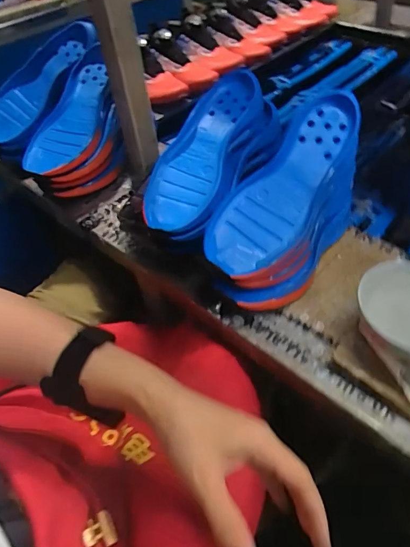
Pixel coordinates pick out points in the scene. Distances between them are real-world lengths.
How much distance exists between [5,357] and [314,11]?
1.21 metres

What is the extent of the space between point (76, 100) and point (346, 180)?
0.47 m

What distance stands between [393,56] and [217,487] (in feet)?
3.85

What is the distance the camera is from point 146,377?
1.057 ft

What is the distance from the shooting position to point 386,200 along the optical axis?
71.4 cm

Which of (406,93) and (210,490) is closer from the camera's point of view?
(210,490)

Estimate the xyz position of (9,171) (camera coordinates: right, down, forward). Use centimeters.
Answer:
(-35.5, -18.9, 75.3)

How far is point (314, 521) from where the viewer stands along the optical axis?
0.30 metres

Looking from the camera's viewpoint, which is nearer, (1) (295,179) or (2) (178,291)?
(1) (295,179)

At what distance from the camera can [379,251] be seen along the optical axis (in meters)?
0.53

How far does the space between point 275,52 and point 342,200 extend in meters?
0.70

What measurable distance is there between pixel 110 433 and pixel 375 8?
1.40m

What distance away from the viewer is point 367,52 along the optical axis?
106.2 centimetres

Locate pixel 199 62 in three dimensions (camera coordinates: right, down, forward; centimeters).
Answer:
(-1.2, -50.7, 93.5)

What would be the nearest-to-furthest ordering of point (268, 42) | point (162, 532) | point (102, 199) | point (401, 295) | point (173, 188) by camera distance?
point (162, 532)
point (401, 295)
point (173, 188)
point (102, 199)
point (268, 42)

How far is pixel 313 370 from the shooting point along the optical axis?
44.2 cm

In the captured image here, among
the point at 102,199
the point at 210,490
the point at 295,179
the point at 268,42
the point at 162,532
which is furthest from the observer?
the point at 268,42

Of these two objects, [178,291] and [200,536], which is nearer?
[200,536]

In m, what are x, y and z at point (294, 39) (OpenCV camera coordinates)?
(0.244, -0.643, 1.046)

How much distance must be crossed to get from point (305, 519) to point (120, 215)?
475mm

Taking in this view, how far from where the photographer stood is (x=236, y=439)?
0.969ft

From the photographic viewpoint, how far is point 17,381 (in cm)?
33.6

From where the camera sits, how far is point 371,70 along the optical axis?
1.00 metres
